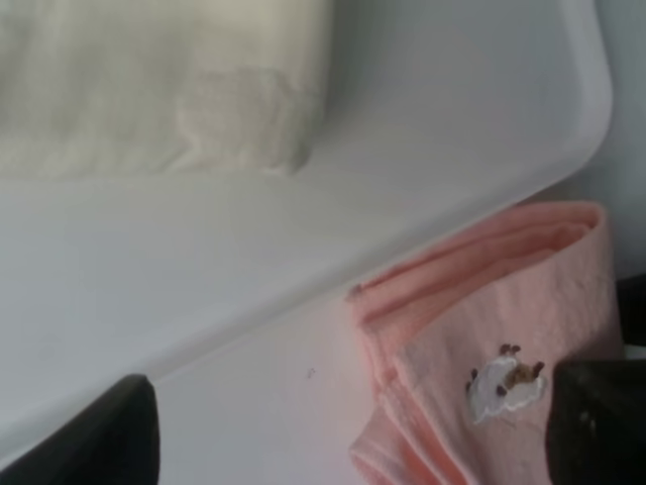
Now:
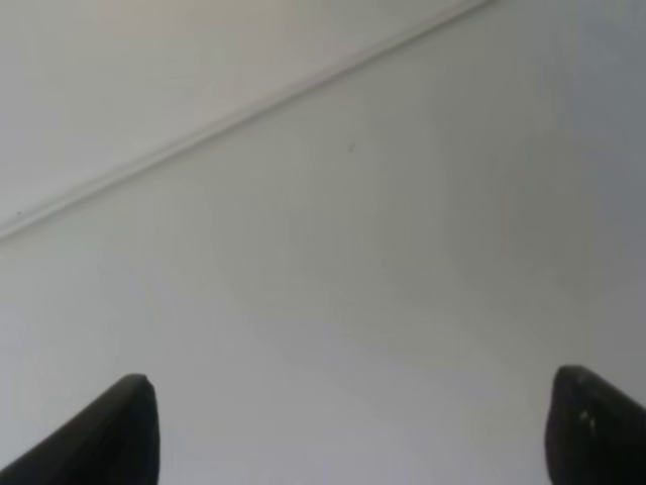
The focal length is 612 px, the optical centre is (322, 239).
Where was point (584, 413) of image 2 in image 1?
on the gripper
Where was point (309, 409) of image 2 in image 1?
out of view
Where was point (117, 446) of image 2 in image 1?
on the gripper
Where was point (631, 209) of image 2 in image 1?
hidden
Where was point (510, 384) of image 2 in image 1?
out of view
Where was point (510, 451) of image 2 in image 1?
out of view
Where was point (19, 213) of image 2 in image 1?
out of view
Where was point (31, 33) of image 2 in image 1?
out of view
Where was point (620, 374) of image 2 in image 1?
out of view
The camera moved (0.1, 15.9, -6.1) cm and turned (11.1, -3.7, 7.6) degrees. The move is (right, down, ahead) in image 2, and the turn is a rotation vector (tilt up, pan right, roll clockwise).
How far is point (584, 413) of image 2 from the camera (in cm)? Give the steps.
Same point in image 1: it moves with the camera, so can't triangulate
Depth ≈ 9.2 cm
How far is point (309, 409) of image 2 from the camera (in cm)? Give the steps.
Same point in image 1: out of view, so can't triangulate
Depth ≈ 28.1 cm
